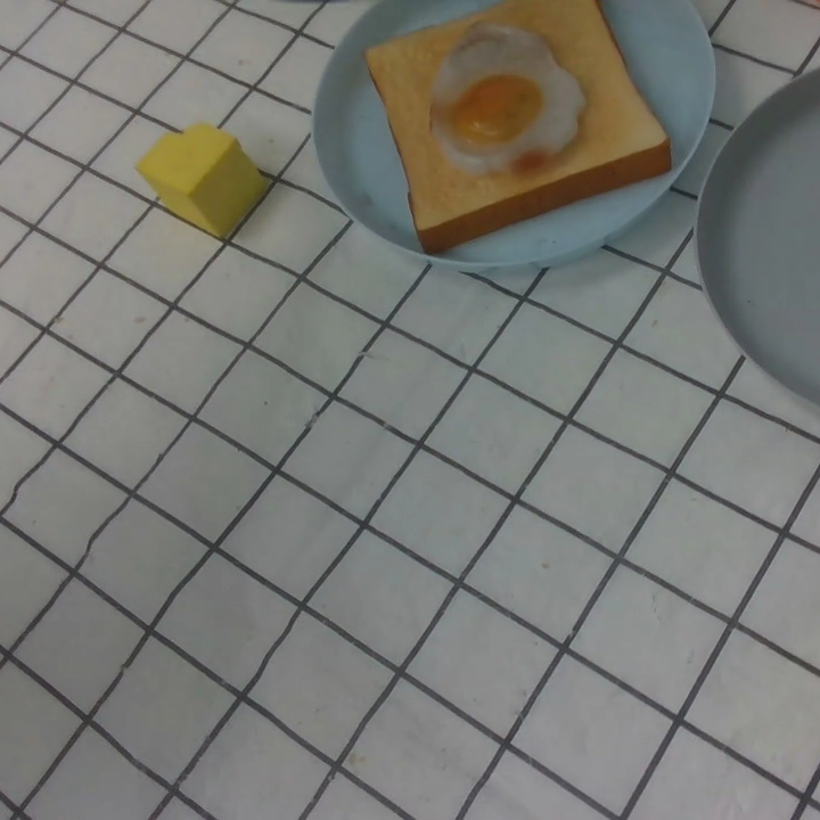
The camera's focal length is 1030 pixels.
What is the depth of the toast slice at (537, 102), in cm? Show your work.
True size ≈ 11.0 cm
Opposite edges: (399, 151), (627, 71)
Size in the image = √((627 − 399)² + (151 − 71)²) = 242 px
Distance from the camera = focal length × true size ÷ size in the image = 1030 × 11.0 ÷ 242 = 46.8 cm
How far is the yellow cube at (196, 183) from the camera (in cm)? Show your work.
True size ≈ 4.6 cm
Opposite edges: (173, 211), (235, 138)
Size in the image = √((235 − 173)² + (211 − 138)²) = 96 px
Distance from the camera = focal length × true size ÷ size in the image = 1030 × 4.6 ÷ 96 = 49.4 cm
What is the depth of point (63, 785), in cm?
39.7
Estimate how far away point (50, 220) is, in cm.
51.9
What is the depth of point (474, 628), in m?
0.395
